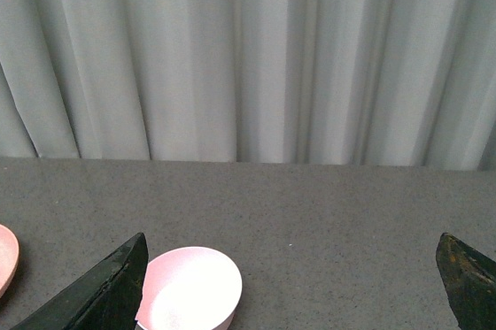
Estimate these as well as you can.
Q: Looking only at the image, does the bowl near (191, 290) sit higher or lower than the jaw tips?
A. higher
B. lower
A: B
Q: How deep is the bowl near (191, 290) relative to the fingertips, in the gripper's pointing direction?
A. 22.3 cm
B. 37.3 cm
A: A
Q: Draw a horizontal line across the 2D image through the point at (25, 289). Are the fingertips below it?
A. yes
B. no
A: B
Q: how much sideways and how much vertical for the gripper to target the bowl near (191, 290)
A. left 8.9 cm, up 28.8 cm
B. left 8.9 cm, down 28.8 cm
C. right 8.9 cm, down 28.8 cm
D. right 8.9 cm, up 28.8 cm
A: B
